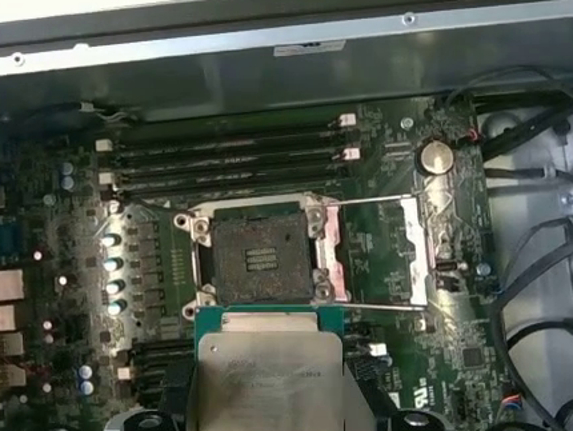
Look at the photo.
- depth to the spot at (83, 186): 32.1 cm.
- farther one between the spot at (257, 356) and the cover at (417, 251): The cover at (417, 251).
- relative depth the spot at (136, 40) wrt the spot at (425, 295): -15.7 cm.
